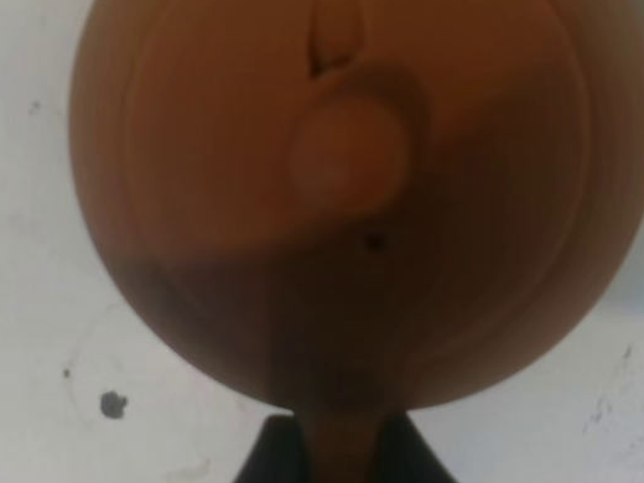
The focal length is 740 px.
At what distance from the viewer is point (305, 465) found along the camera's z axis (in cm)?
10.2

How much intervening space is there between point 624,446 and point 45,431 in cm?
13.6

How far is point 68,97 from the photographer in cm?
16.2

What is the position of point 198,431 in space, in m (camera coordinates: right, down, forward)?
(-0.030, 0.046, 0.178)

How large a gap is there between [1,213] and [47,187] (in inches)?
0.51

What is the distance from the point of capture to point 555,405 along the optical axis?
16.9 cm

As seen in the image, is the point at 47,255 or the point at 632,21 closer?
the point at 632,21

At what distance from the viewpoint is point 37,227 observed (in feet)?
0.559

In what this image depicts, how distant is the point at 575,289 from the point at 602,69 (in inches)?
1.78

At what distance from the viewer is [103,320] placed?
17.4 centimetres

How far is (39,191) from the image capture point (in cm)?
16.8

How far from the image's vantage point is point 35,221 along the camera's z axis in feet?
0.558

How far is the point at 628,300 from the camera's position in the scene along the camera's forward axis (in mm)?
162

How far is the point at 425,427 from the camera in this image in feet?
0.570

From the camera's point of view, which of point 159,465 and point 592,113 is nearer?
point 592,113

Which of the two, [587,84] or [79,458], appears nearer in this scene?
[587,84]

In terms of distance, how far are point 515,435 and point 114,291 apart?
3.85 inches

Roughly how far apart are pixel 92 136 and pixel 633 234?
0.381ft

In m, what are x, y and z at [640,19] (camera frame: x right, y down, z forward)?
(0.062, -0.043, 0.148)

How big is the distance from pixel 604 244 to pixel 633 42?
0.040 m

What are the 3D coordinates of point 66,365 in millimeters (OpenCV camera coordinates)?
(-61, 30, 177)
